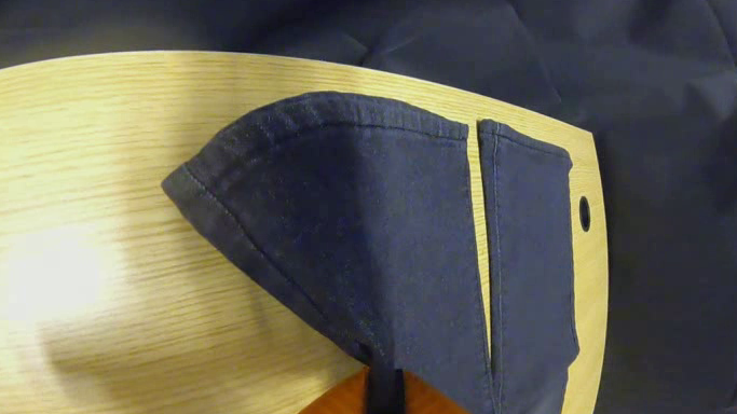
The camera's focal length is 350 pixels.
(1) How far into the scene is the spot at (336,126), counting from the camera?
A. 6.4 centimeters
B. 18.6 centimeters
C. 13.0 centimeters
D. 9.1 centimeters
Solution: B
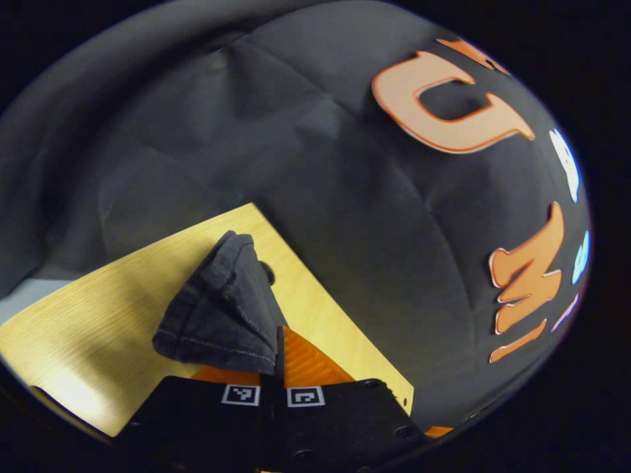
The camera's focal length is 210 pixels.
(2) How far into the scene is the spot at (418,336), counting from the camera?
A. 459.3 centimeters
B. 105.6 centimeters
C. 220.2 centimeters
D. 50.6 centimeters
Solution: D
